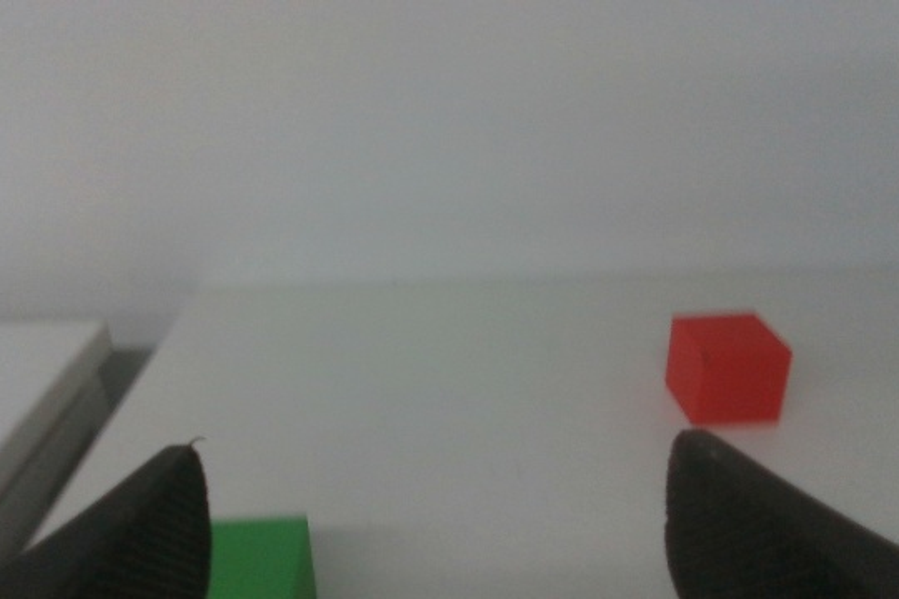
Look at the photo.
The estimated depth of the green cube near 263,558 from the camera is 29.4 centimetres.
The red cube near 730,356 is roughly 6.7 centimetres across.
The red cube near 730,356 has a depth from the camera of 42.5 centimetres.
